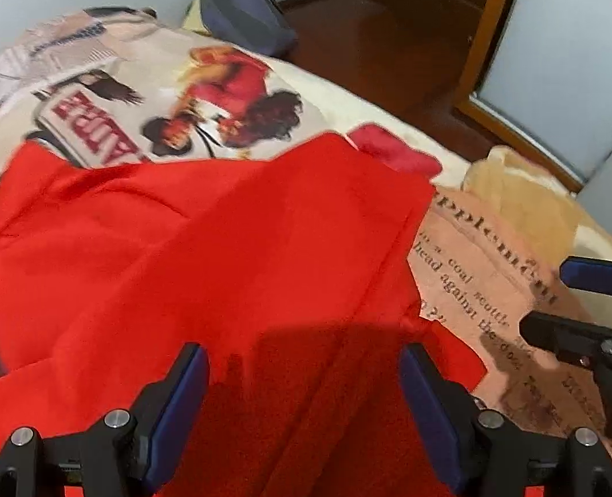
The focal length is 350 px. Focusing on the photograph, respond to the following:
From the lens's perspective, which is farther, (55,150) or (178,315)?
(55,150)

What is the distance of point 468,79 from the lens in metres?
0.92

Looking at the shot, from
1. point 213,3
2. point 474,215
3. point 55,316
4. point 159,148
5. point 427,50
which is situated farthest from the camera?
point 427,50

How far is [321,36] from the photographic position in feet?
4.16

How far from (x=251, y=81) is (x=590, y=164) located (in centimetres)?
104.7

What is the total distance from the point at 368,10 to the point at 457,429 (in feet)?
6.16

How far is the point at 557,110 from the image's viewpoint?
77.7 centimetres

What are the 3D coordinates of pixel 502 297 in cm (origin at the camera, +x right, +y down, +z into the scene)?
(11.8, 2.8, 18.5)

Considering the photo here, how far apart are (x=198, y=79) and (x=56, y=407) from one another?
0.30 metres

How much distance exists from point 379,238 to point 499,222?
0.300 ft

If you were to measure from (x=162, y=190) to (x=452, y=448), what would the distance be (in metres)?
0.20

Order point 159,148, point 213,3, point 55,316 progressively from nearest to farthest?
1. point 55,316
2. point 159,148
3. point 213,3

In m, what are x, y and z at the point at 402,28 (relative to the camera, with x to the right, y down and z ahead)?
(0.452, -1.034, 1.370)

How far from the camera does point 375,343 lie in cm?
15.6

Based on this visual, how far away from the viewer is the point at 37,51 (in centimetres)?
27.5

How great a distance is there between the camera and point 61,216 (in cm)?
17.3

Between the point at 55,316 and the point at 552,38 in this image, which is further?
the point at 552,38

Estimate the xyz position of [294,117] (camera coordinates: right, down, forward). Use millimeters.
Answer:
(-10, -119, 304)

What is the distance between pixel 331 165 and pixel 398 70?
3.851 feet

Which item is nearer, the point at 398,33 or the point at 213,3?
the point at 213,3

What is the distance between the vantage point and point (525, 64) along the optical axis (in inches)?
30.11

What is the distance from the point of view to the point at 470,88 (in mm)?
939

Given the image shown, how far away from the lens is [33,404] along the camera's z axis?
0.12 meters
